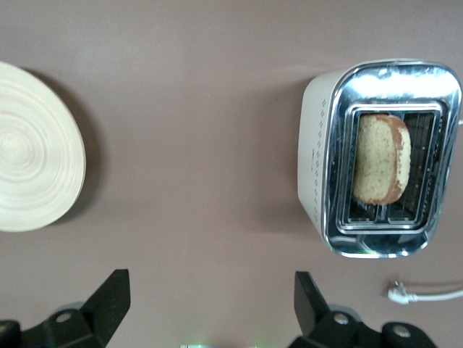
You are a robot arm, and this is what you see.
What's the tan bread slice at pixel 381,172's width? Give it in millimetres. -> ~61 millimetres.
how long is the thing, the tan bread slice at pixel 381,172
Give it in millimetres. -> ~103 millimetres.
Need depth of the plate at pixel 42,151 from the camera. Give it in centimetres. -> ~48.1 centimetres.
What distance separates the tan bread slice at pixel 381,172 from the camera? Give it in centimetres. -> ~31.5 centimetres.
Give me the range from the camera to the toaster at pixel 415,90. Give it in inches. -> ~12.3 inches.
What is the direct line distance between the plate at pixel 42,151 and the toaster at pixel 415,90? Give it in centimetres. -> ~56.6 centimetres.
